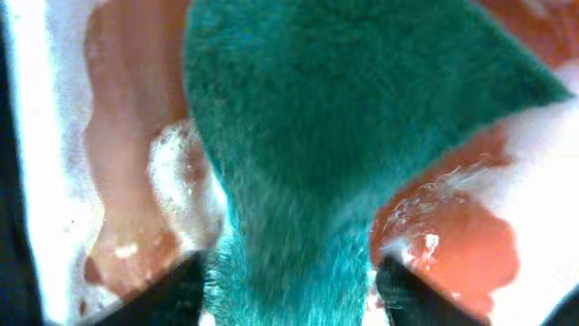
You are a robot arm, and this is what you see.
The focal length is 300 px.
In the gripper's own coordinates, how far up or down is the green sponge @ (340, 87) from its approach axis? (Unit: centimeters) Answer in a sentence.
In gripper coordinates, the vertical correction needed to align with the green sponge @ (340, 87) is 5.7 centimeters up.
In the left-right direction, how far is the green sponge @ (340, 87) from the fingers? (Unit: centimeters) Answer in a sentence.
The sideways correction needed to align the end effector with the green sponge @ (340, 87) is 1.4 centimeters to the right.
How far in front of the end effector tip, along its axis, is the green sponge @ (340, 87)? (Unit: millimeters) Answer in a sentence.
Along the tool axis, the green sponge @ (340, 87) sits beyond the tool tip by 6 millimeters.
